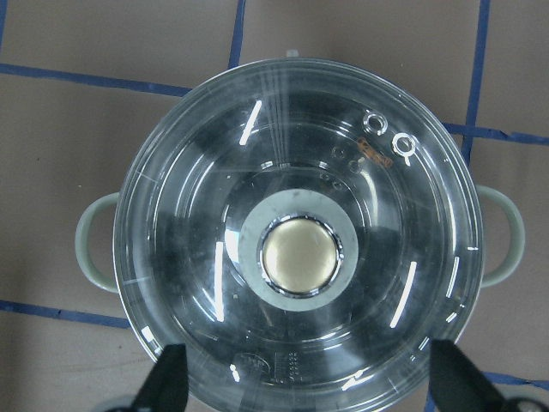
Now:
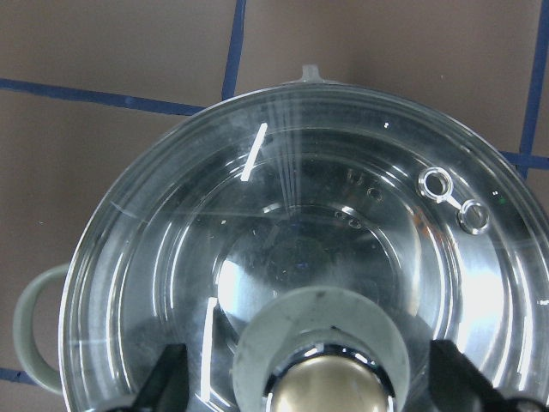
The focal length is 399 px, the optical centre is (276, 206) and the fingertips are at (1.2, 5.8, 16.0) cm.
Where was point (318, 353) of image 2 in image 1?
[294, 217]
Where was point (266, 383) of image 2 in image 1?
[259, 245]
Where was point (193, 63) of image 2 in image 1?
[203, 55]
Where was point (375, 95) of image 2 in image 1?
[336, 65]
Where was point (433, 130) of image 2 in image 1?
[377, 89]
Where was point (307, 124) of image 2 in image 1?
[287, 87]
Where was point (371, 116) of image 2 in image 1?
[334, 81]
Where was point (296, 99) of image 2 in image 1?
[280, 69]
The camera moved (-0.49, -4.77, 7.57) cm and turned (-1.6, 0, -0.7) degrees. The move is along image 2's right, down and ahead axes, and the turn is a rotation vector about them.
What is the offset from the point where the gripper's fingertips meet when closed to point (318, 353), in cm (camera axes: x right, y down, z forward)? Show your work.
Same point in image 1: (294, 217)
Lens distortion: small
Without the rotation = (294, 217) rotated by (1.6, 0, 0.7) degrees = (294, 206)
Parallax in y = 206 - 353 = -147 px
Pixels from centre = 206 - 206 = 0 px
Depth = (focal length * move down - pixels from centre * move ahead) / parallax = (399 * (-4.77) - 0 * 7.57) / (-147) = (-1903.23 - 0) / (-147) = -1903.23 / (-147) = 12.9 cm
Right of the camera = (x - centre x) * depth / focal length = (318 - 276) * 12.9 / 399 = 1.4 cm
Down from the camera = (y - centre y) * depth / focal length = (353 - 206) * 12.9 / 399 = 4.8 cm
Offset = (right, down, depth) - fingertips = (1.4, 4.8, 12.9) - (1.2, 5.8, 16.0) = (0.2, -1.0, -3.1) cm
Between the fingers? maybe
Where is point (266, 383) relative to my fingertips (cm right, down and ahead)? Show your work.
Same point in image 1: (259, 245)
Lens distortion: small
Without the rotation = (259, 245) rotated by (1.6, 0, 0.7) degrees = (259, 234)
Parallax in y = 234 - 383 = -149 px
Pixels from centre = 234 - 206 = 28 px
Depth = (focal length * move down - pixels from centre * move ahead) / parallax = (399 * (-4.77) - 28 * 7.57) / (-149) = (-1903.23 - 211.96) / (-149) = -2115.19 / (-149) = 14.2 cm
Right of the camera = (x - centre x) * depth / focal length = (266 - 276) * 14.2 / 399 = -0.4 cm
Down from the camera = (y - centre y) * depth / focal length = (383 - 206) * 14.2 / 399 = 6.3 cm
Offset = (right, down, depth) - fingertips = (-0.4, 6.3, 14.2) - (1.2, 5.8, 16.0) = (-1.6, 0.5, -1.8) cm
Between the fingers? yes
